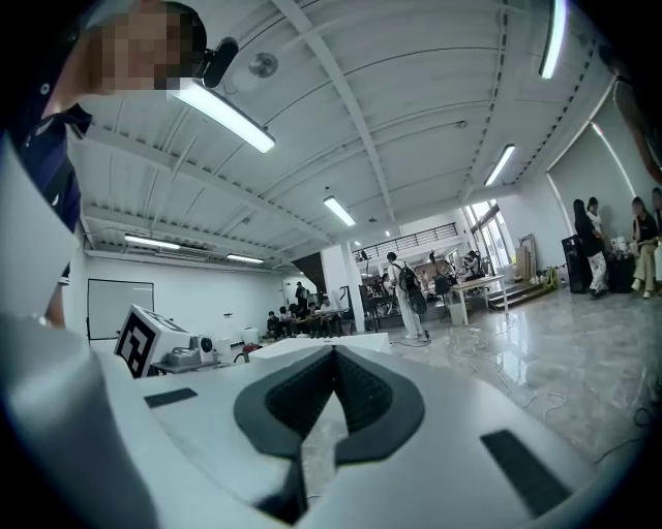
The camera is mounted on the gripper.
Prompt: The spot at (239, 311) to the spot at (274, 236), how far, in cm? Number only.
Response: 285.1

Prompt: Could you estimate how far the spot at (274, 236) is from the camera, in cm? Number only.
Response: 388.7

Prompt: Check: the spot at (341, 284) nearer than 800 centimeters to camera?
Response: Yes.

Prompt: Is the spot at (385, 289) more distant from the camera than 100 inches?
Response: Yes.

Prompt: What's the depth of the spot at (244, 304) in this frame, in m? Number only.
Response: 4.798

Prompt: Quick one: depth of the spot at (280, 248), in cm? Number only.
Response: 460.8

